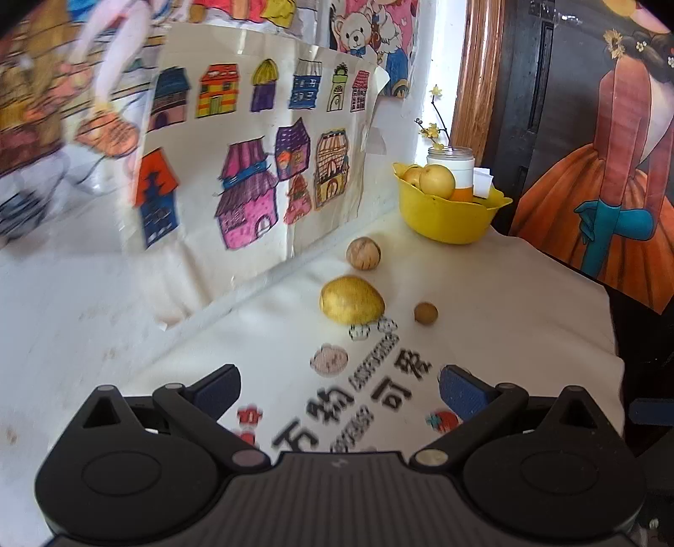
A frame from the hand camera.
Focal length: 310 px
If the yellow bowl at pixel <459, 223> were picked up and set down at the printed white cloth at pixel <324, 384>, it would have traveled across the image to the left.
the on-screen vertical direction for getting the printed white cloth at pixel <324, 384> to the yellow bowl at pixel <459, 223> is up
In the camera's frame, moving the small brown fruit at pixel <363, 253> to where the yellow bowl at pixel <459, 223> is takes 16 cm to the right, 6 cm up and 4 cm forward.
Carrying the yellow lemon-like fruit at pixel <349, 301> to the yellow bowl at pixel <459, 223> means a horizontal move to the right in the frame.
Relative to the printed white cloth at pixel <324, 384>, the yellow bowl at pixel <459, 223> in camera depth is farther.
